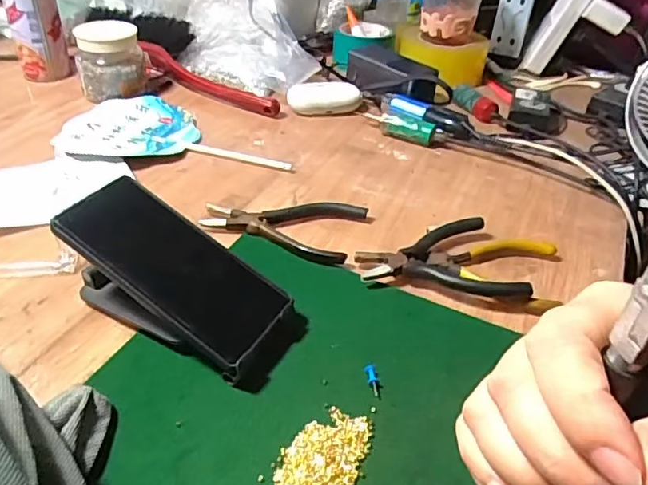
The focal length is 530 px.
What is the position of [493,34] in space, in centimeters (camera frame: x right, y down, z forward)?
(25.8, -31.8, 82.0)

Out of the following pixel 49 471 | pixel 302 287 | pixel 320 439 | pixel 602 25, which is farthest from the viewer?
pixel 602 25

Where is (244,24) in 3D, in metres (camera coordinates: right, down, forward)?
(-0.111, -0.302, 0.726)

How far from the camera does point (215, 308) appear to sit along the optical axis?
35.9 cm

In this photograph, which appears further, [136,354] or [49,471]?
[136,354]

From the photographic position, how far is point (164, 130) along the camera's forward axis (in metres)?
0.62

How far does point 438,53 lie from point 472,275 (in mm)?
442

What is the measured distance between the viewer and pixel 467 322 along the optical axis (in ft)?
1.34

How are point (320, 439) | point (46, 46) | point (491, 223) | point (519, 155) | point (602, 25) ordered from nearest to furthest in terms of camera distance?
1. point (320, 439)
2. point (491, 223)
3. point (519, 155)
4. point (46, 46)
5. point (602, 25)

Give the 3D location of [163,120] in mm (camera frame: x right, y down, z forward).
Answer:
(-193, -146, 629)

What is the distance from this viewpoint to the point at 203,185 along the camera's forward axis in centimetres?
54.6

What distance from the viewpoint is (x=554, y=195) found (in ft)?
1.84

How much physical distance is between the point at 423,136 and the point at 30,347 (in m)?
0.45

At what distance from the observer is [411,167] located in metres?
0.59

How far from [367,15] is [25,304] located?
69.0 cm

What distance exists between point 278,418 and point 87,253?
0.17 meters

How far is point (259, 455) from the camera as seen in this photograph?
31.2 centimetres

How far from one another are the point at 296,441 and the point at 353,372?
6.6cm

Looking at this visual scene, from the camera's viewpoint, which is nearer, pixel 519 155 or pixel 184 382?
pixel 184 382

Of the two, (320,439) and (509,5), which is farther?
(509,5)

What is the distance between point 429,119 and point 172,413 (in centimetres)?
44.6

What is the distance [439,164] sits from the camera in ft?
1.95

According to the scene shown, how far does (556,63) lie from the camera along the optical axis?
0.82 metres
